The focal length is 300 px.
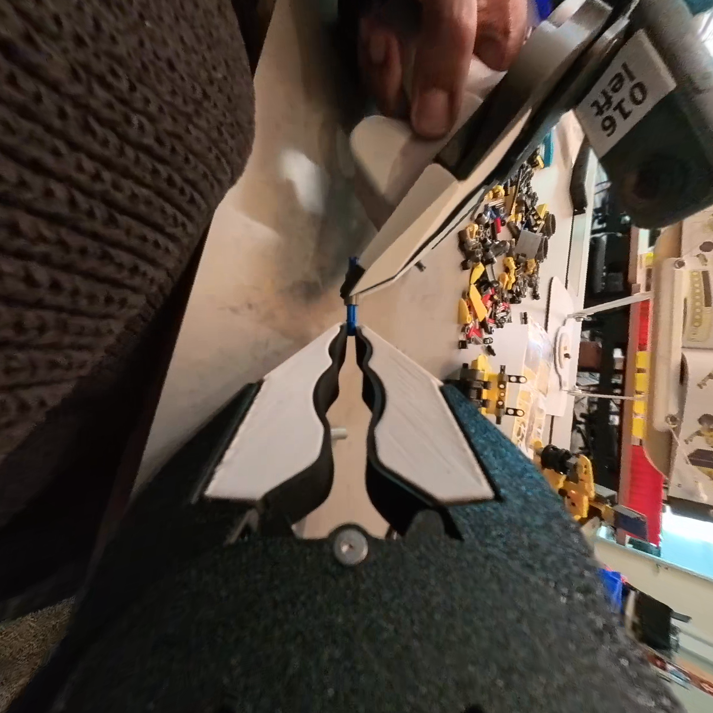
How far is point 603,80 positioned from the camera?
144mm

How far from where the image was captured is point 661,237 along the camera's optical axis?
39.1 cm

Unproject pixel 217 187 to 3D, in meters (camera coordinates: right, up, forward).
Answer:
(-0.034, 0.042, 0.074)

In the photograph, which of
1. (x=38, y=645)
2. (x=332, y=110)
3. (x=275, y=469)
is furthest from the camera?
(x=38, y=645)

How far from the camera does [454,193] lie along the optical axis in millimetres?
121

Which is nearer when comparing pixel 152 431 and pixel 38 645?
pixel 152 431

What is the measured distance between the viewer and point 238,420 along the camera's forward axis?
8.2 centimetres

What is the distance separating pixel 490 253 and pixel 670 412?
0.294 m

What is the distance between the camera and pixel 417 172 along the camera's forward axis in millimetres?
132

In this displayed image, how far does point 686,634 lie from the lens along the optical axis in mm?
4141

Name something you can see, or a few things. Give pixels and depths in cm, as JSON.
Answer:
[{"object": "blue pin", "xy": [351, 313], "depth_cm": 14.6}]

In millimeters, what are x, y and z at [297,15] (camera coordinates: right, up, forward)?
(-29, 169, 148)

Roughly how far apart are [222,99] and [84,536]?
0.150 meters

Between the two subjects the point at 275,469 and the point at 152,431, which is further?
the point at 152,431

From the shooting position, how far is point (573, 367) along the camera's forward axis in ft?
2.056

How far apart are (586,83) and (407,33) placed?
0.090 meters

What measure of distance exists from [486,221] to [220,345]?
0.276m

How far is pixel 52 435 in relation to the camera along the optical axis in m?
0.095
